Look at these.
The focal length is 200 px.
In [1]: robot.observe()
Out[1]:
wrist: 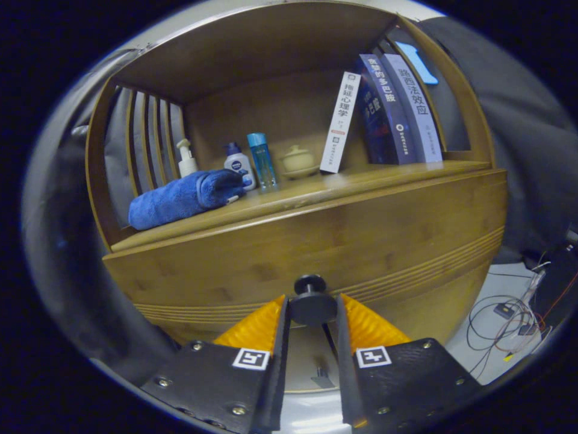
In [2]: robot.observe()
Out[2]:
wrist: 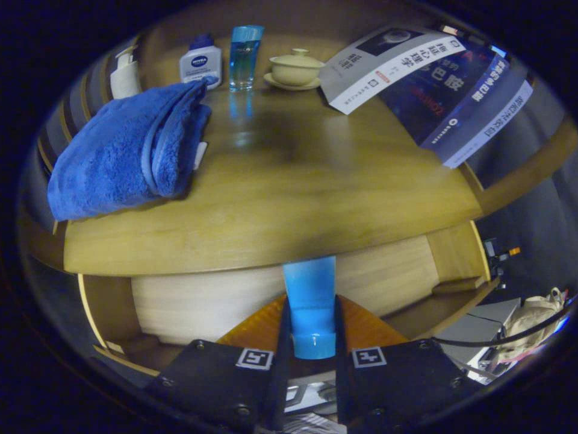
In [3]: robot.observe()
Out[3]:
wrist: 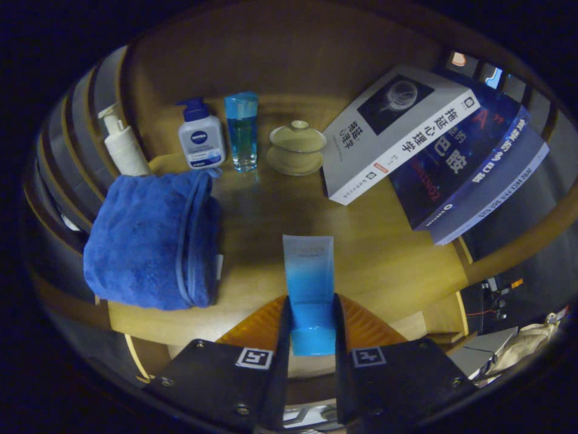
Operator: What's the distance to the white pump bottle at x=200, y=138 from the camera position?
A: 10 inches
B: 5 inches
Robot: A
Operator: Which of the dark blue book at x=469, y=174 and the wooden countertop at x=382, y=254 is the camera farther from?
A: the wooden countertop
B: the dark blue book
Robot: A
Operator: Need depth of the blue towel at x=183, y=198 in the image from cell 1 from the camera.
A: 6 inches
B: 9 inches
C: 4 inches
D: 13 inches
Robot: B
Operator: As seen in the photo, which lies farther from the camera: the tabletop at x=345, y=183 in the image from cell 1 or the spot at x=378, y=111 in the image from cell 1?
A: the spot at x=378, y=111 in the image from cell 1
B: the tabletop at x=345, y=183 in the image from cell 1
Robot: A
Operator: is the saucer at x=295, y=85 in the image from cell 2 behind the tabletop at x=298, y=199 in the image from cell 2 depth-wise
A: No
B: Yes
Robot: B
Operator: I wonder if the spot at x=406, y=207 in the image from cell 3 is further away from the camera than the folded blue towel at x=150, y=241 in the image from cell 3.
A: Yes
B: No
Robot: A
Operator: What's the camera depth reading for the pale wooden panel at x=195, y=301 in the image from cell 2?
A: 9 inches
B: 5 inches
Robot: A
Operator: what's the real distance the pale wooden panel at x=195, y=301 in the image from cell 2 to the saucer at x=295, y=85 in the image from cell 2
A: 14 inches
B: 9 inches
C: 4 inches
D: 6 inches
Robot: A
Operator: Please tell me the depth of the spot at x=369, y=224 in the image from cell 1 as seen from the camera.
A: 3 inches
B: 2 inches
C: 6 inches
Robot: C
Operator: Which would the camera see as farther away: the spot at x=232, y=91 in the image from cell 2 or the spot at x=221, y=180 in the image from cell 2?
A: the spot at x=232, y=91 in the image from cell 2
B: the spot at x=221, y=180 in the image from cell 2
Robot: A
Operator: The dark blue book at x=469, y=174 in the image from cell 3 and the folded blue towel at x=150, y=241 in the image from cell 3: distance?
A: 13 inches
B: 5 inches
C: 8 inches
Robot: A
